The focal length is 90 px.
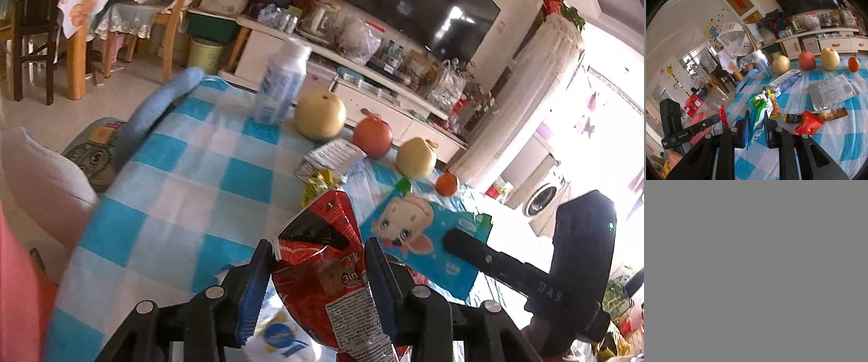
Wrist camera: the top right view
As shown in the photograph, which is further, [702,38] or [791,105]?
[702,38]

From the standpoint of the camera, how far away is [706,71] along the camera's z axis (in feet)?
4.67

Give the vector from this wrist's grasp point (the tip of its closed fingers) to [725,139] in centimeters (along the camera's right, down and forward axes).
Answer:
(-3.0, 0.6, -6.6)

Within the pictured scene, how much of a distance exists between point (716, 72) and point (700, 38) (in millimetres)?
3247

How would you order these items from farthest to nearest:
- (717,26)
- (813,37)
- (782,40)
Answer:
1. (717,26)
2. (782,40)
3. (813,37)

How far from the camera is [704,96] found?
8.946 feet

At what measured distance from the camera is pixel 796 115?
0.17 metres

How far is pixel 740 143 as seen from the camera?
0.07 meters

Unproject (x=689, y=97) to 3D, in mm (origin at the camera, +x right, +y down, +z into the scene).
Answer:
(-2595, 206, 2452)

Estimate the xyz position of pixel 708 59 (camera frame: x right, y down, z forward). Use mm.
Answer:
(-814, -520, 1154)

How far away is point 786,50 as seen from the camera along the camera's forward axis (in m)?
1.17

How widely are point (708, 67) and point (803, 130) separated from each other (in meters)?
1.58

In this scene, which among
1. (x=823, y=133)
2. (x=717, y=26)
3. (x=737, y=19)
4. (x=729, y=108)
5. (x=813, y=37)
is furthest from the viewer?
(x=717, y=26)

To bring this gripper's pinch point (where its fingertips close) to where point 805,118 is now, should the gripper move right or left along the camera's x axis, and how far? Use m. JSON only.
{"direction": "right", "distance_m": 0.092}

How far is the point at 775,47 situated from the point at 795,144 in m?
1.47

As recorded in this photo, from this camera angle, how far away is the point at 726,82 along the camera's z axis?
160.1cm

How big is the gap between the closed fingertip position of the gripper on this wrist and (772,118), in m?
0.10

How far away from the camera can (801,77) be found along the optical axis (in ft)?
0.90

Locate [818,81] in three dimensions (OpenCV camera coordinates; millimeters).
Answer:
(192, -32, 218)

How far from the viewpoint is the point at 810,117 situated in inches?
5.37

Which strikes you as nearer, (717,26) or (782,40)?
(782,40)

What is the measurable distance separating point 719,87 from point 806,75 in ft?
7.50

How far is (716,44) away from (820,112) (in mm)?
2830

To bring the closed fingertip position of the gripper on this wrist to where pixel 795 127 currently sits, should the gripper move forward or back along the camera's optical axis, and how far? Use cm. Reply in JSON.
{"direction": "forward", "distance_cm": 4.0}

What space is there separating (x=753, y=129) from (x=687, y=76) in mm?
3647

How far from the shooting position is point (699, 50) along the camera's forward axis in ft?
11.43

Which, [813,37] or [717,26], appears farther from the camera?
[717,26]
